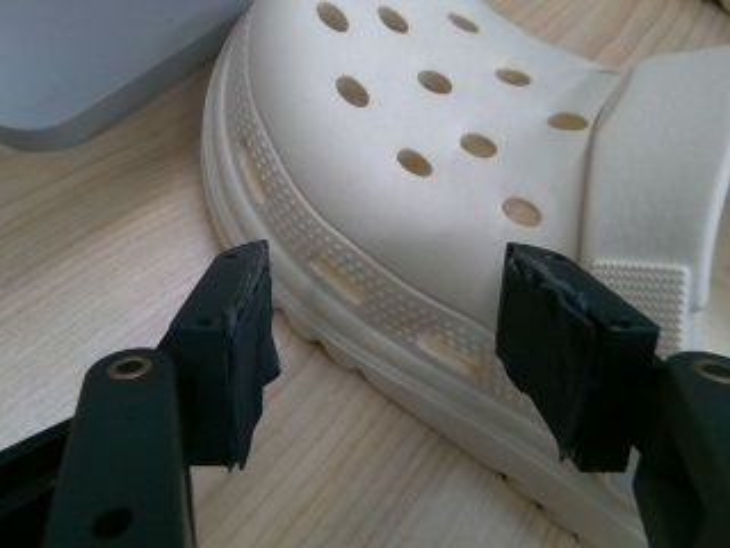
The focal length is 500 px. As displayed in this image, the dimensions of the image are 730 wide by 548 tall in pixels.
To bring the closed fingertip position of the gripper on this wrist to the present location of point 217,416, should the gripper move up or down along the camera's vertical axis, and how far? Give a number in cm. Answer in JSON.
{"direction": "down", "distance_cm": 1.9}

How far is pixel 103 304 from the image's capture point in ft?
0.485

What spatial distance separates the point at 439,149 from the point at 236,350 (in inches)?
3.02

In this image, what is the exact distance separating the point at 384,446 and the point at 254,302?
0.092m

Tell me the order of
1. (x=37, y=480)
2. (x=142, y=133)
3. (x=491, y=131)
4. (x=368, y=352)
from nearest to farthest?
(x=37, y=480) → (x=491, y=131) → (x=368, y=352) → (x=142, y=133)

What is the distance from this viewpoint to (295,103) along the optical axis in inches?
4.94

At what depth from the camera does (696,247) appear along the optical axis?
0.096 meters

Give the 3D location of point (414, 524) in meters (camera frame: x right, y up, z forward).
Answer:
(0.015, -0.077, 0.153)

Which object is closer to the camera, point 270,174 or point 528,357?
point 528,357

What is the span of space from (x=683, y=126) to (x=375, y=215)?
6.6 cm

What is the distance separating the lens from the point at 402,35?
0.438 ft

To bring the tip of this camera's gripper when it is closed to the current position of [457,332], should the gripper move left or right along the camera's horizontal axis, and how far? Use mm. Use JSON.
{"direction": "right", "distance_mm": 20}

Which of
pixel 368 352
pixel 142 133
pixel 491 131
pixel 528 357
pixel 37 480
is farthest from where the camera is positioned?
pixel 142 133

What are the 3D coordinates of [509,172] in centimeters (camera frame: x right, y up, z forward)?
(3.4, 2.4, 12.0)

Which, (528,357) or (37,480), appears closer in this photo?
(37,480)

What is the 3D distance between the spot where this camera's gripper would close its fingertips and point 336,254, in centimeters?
2.3

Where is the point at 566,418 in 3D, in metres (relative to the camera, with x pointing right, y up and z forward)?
(0.031, -0.023, 0.079)

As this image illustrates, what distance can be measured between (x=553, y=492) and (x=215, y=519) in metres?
0.098

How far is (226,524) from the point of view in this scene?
13.8 cm

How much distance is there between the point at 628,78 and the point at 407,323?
7.8 cm

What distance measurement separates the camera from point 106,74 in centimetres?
16.3

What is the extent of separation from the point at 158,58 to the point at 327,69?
0.266 ft

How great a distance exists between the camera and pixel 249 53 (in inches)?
5.28

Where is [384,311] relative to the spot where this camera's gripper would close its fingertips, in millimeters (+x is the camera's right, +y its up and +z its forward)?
(1, -8, 23)

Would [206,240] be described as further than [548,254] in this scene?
Yes

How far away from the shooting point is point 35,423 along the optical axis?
5.19 inches

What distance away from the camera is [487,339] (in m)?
0.125
